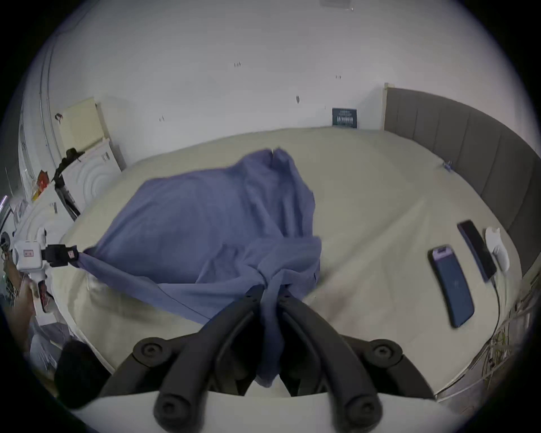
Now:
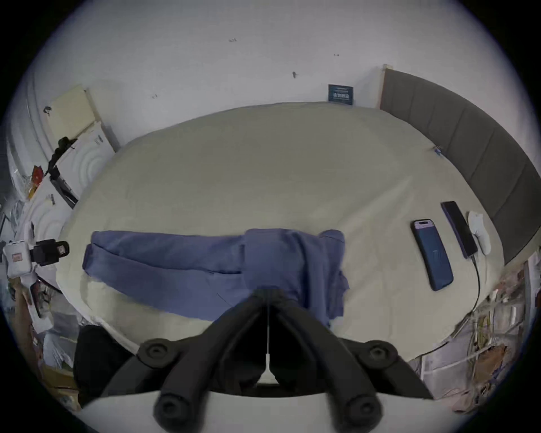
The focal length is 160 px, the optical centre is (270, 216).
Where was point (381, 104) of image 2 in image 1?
[385, 125]
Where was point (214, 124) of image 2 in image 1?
[217, 150]
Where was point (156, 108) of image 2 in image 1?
[162, 131]
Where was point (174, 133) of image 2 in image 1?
[178, 157]
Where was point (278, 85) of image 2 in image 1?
[282, 111]
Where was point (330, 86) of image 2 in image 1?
[333, 110]
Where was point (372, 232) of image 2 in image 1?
[386, 268]
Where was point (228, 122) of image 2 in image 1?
[231, 147]
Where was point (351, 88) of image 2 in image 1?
[354, 110]
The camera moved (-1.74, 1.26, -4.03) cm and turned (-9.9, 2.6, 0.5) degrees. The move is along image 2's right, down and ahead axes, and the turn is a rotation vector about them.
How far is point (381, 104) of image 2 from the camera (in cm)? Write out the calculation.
In image 1: (385, 125)
Lens distortion: too large to triangulate
Depth ≈ 70.9 cm
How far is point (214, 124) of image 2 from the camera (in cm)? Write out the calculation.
In image 1: (217, 150)
Lens distortion: too large to triangulate
Depth ≈ 65.7 cm
